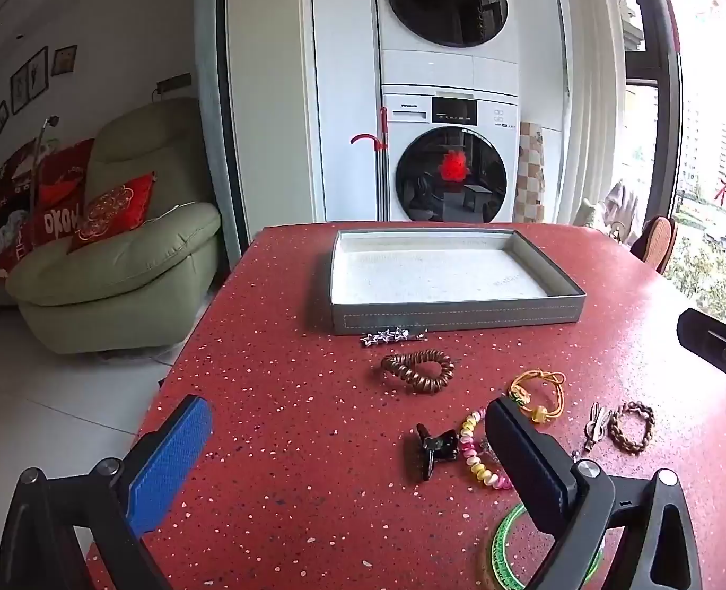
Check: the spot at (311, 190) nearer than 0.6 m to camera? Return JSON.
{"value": false}
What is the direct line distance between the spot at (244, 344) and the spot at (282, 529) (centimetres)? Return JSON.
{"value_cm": 20.0}
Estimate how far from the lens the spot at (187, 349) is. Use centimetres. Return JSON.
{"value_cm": 30.9}
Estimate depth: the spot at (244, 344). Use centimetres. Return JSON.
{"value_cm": 32.0}
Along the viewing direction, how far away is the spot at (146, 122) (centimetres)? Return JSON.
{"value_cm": 119.2}
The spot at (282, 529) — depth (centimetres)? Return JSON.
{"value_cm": 15.9}
